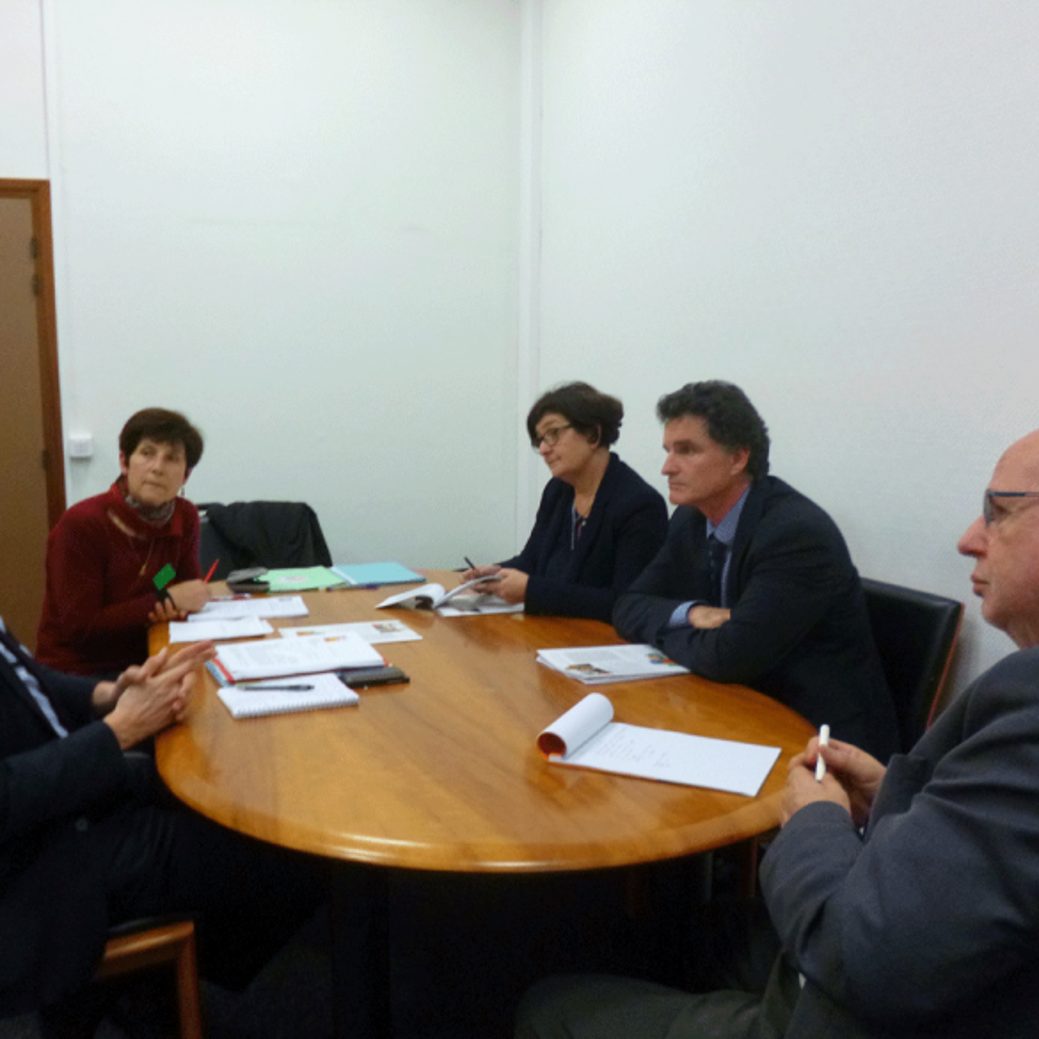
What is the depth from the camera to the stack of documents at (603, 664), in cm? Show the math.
Edges: (537, 651), (688, 672)
True size across the line of sight ≈ 32.2 cm
Size in the image = √((688 − 537)² + (672 − 651)²) = 152 px
Focal length ≈ 880 px
Depth = focal length × true size ÷ size in the image = 880 × 32.2 ÷ 152 = 186.4 cm
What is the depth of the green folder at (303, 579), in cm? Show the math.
Edges: (266, 582), (341, 576)
True size across the line of sight ≈ 25.1 cm
Size in the image = √((341 − 266)² + (582 − 576)²) = 75 px
Depth = focal length × true size ÷ size in the image = 880 × 25.1 ÷ 75 = 294.5 cm
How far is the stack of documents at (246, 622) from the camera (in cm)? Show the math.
Edges: (169, 623), (307, 613)
True size across the line of sight ≈ 36.8 cm
Size in the image = √((307 − 169)² + (623 − 613)²) = 138 px
Depth = focal length × true size ÷ size in the image = 880 × 36.8 ÷ 138 = 234.7 cm
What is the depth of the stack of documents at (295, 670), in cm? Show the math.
Edges: (214, 678), (383, 660)
True size across the line of sight ≈ 34.0 cm
Size in the image = √((383 − 214)² + (678 − 660)²) = 170 px
Depth = focal length × true size ÷ size in the image = 880 × 34.0 ÷ 170 = 176.0 cm
